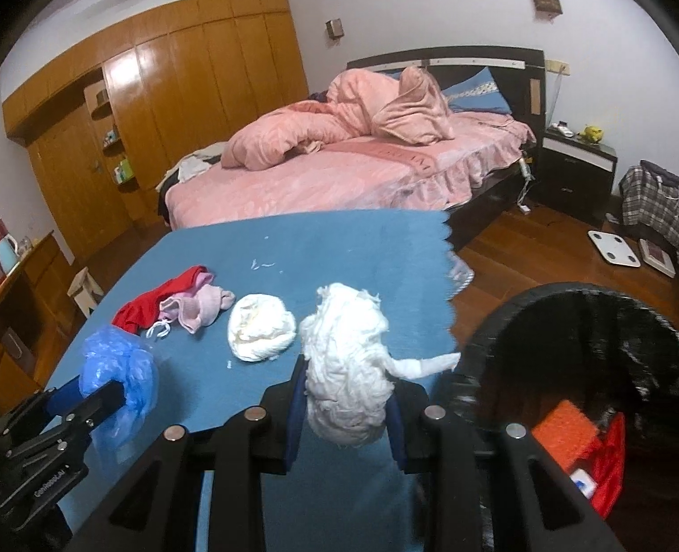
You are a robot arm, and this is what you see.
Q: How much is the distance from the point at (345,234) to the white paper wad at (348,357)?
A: 29.1 centimetres
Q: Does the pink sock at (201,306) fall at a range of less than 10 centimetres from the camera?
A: no
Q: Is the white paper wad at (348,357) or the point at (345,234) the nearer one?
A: the white paper wad at (348,357)
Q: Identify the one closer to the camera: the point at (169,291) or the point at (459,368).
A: the point at (459,368)
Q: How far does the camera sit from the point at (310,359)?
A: 9.3 centimetres
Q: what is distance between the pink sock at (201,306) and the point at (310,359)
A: 21.2 centimetres
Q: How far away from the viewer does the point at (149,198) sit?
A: 235.9 centimetres
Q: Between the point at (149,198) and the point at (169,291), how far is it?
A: 291.2 centimetres
